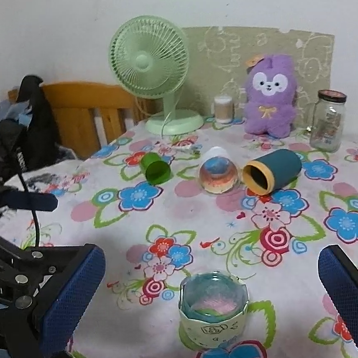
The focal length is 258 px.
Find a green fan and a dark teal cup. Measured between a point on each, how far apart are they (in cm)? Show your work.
Green fan: pixel (155, 72), depth ~ 57.8 cm
Dark teal cup: pixel (272, 173), depth ~ 43.0 cm
Gap across the image ~ 34.0 cm
Depth gap = 57.8 - 43.0 = 14.8 cm
Straight-line distance = sqrt(gap across the image**2 + depth gap**2) = sqrt(34.0**2 + 14.8**2) = 37.1 cm
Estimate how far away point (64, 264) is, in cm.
13.6
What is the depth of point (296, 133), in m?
0.685
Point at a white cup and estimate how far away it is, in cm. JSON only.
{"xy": [218, 174], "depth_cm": 51.7}
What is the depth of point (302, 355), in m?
0.210
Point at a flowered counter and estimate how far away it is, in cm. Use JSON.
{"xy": [296, 306], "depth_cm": 26.5}
